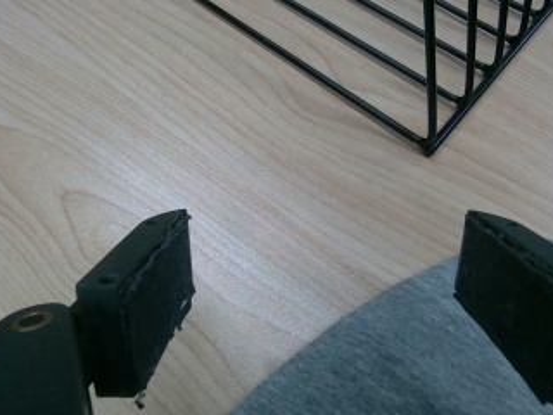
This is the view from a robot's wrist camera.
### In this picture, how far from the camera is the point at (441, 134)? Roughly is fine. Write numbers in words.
Sixteen centimetres.

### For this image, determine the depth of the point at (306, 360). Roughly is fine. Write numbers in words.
Eleven centimetres.

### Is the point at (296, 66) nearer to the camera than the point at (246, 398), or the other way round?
The point at (246, 398).

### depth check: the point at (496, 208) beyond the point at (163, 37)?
No.

